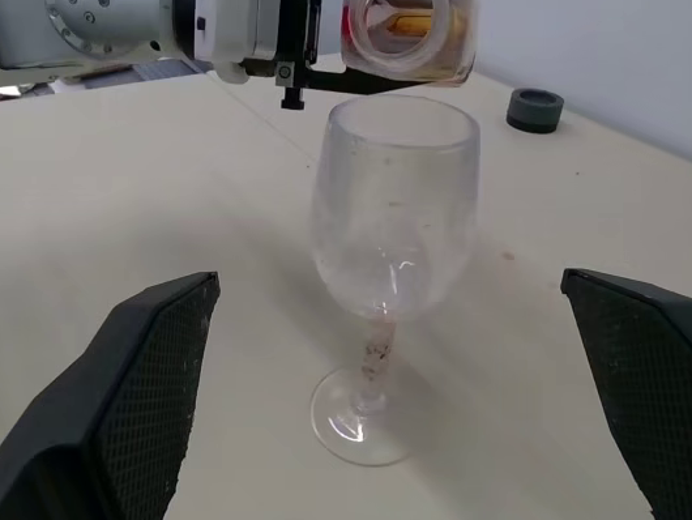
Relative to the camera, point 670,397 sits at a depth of 73 mm.
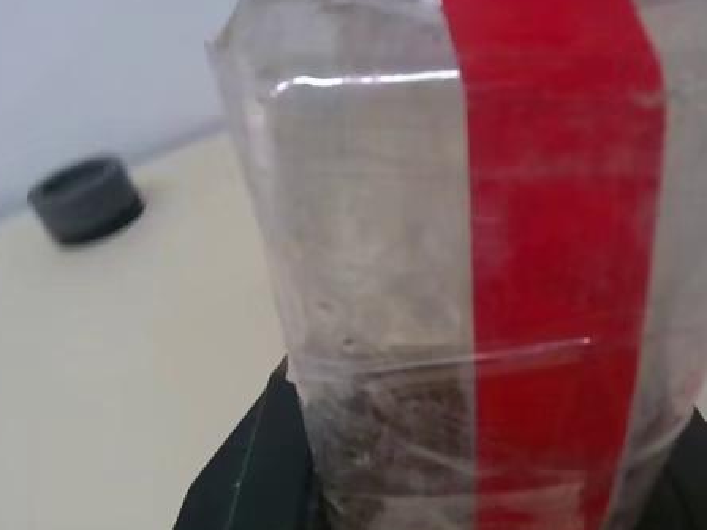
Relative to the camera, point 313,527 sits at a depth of 60 mm.
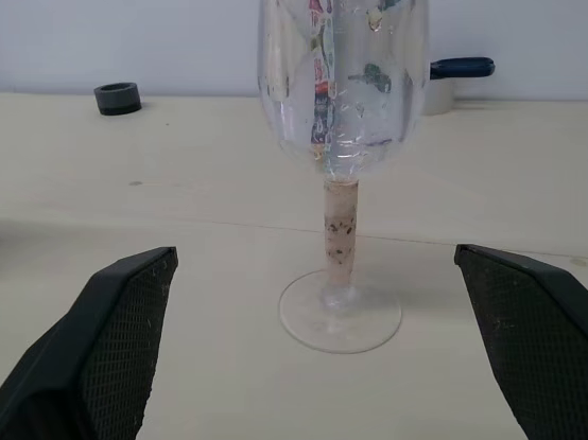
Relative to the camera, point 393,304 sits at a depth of 266 mm.
